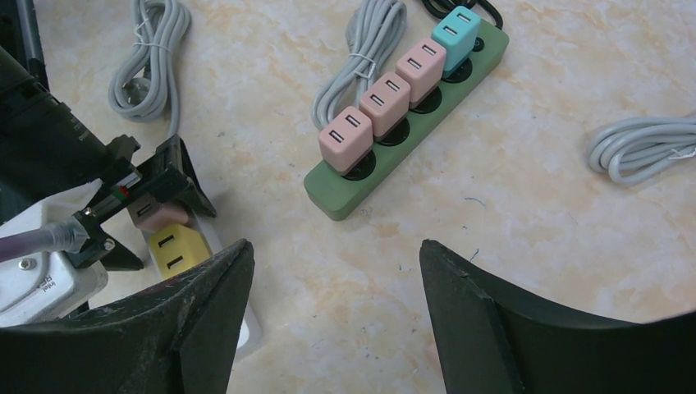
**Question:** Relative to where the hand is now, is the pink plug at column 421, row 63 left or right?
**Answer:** Right.

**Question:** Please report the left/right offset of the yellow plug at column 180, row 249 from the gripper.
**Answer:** Left by 11.6 cm.

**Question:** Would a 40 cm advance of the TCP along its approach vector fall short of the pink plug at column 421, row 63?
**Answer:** Nope.

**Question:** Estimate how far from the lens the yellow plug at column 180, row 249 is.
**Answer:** Around 25.2 cm.

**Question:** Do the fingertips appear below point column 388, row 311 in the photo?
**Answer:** Nope.

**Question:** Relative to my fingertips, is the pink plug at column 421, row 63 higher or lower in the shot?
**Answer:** Higher.

